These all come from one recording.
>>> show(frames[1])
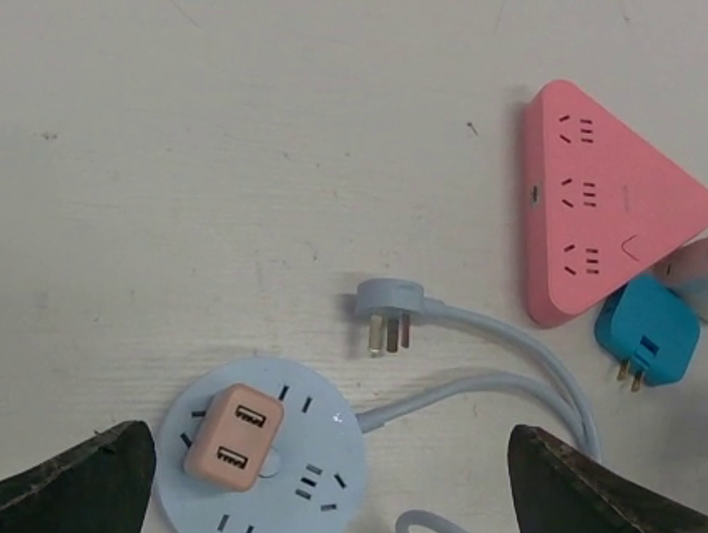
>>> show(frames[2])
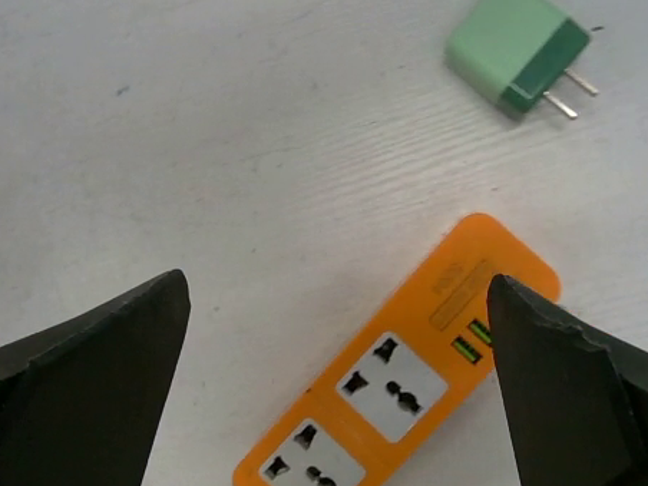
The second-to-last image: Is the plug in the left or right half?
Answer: Right.
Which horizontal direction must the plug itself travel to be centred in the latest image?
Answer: Left.
